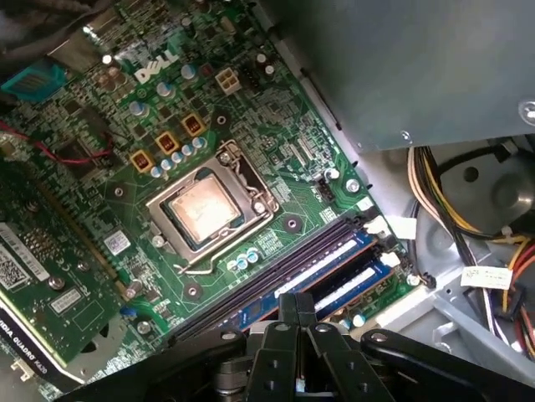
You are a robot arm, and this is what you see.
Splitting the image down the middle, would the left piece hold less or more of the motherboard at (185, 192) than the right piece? more
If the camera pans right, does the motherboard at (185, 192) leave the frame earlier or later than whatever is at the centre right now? earlier
